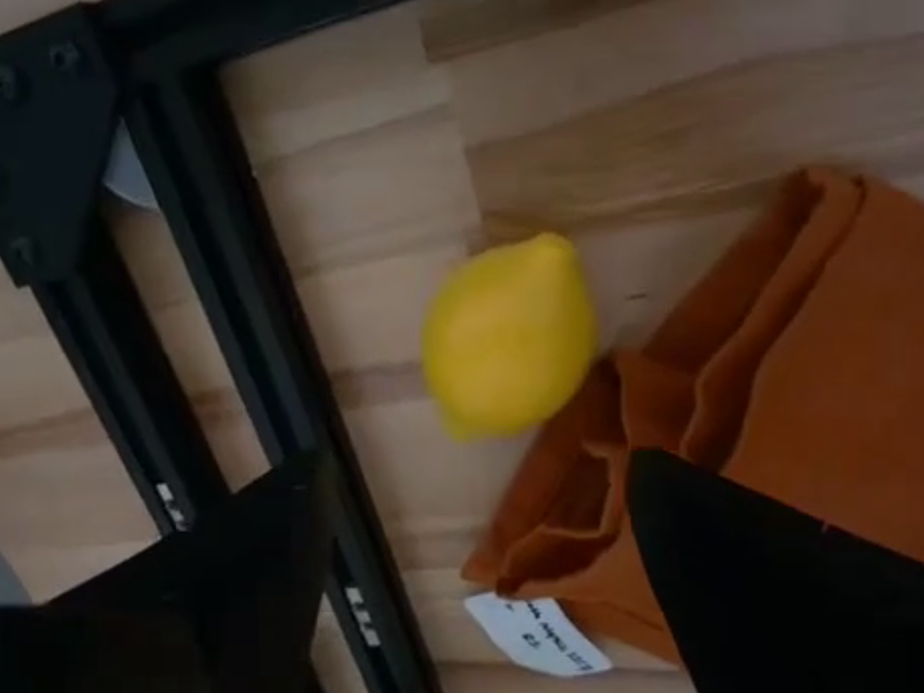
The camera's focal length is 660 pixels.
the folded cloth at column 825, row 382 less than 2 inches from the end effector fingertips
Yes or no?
No.
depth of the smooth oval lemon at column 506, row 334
It's 6 inches away.
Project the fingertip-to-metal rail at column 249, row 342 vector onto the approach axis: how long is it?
About 3 inches along the axis.
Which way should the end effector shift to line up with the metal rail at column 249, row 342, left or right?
Left.
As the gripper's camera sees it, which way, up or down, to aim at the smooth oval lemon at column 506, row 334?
Up, in the camera frame.
